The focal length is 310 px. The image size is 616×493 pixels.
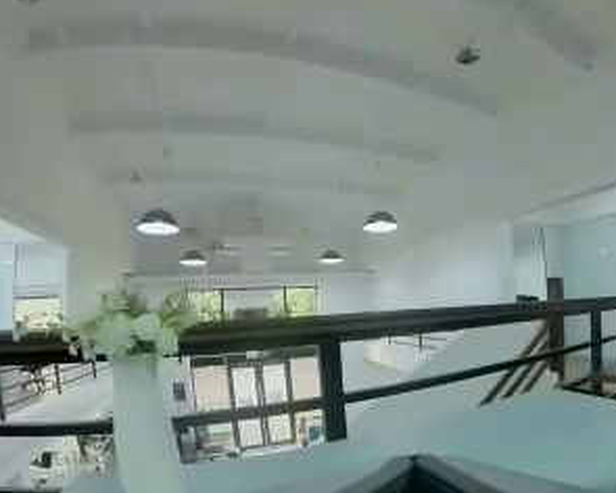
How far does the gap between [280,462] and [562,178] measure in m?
4.03

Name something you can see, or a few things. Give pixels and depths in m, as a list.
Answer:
- black metal railing (335, 337): 0.830 m

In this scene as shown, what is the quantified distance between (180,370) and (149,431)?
8.19m

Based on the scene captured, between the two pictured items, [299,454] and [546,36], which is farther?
[546,36]

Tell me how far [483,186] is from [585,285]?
8.223 ft

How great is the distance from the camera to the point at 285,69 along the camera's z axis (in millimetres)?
3703

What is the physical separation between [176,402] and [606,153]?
925.7 cm

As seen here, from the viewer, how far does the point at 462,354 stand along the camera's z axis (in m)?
2.58

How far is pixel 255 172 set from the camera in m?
5.75

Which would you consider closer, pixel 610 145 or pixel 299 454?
pixel 299 454

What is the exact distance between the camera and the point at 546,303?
1.04m

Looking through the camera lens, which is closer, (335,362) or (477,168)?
(335,362)

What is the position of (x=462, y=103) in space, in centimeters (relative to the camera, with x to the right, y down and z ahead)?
(191.4, -199.0, 375.5)

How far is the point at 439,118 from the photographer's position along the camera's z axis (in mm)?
4303

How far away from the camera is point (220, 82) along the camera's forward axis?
3907 millimetres

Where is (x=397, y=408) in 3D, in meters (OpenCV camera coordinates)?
(0.675, 1.311, 2.252)

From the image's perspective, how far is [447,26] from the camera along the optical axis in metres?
2.78

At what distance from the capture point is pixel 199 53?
11.220 ft
